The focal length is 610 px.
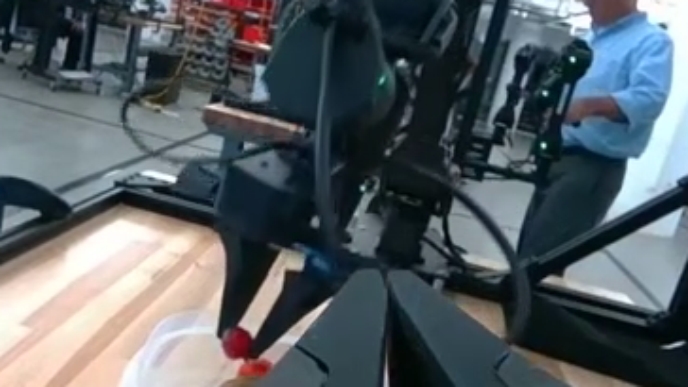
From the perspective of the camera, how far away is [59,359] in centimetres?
41.8

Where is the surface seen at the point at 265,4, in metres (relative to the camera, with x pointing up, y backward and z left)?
(1.522, -4.929, 0.635)

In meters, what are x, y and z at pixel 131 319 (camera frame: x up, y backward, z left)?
(-0.103, -0.497, 0.174)

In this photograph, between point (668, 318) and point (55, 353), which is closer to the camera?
point (55, 353)

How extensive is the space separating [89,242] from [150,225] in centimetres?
9.8

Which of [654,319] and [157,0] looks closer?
[654,319]

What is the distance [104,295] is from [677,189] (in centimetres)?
63.0

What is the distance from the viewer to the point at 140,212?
0.75 meters

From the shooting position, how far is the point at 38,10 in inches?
187.20

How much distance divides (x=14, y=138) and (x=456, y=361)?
400.5 centimetres

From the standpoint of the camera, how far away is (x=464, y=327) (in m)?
0.08

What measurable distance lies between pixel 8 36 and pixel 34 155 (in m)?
1.95

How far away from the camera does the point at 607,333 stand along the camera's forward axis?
67.0 cm

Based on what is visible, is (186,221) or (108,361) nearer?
(108,361)

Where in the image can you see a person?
[617, 78]

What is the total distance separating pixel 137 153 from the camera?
3.84 meters

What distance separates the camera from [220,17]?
4.93 meters

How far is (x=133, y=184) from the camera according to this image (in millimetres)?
793
